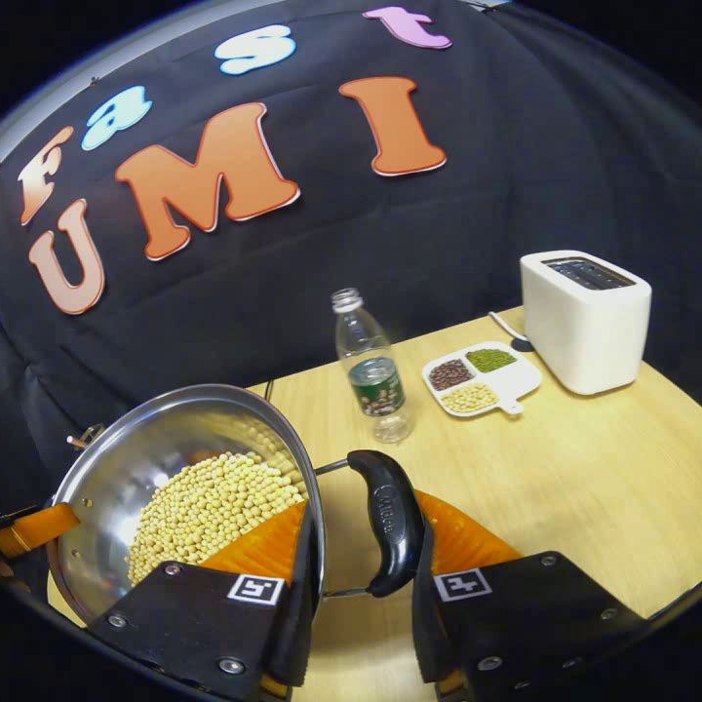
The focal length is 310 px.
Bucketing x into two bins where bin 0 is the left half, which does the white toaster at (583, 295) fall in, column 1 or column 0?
Column 1.
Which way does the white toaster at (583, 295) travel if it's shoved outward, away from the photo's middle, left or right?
Right.
